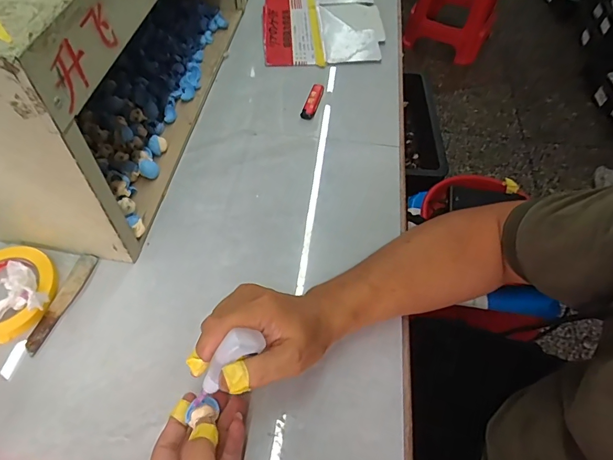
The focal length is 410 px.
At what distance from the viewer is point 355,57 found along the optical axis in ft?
2.299

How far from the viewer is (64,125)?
0.301 meters

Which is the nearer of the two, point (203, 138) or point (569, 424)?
point (569, 424)

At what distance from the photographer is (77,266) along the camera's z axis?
46.1 cm

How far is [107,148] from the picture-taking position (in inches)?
20.90

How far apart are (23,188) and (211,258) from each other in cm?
21.0

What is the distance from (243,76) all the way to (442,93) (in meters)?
1.281

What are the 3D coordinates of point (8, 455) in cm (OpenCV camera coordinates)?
(-27.4, 20.5, 36.7)

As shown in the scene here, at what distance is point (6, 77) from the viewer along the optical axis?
26.0 cm

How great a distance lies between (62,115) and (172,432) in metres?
0.278

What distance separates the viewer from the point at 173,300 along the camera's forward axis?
1.479ft

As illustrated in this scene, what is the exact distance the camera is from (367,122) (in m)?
0.615

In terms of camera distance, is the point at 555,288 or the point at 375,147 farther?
the point at 375,147

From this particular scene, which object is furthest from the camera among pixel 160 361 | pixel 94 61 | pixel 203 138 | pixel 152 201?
pixel 203 138

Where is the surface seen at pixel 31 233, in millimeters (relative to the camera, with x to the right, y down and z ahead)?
(-325, 4, 455)

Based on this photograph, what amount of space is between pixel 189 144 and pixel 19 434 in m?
0.389

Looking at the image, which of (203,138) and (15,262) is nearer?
(15,262)

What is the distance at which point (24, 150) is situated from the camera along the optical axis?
1.066ft

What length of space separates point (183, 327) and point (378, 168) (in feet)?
1.104

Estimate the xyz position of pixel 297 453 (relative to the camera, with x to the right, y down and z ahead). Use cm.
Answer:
(-1.1, 20.1, 38.7)

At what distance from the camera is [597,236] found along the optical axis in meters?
0.352

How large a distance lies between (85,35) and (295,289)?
33.0 centimetres

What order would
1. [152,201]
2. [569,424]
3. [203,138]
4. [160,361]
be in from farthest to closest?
[203,138], [152,201], [160,361], [569,424]
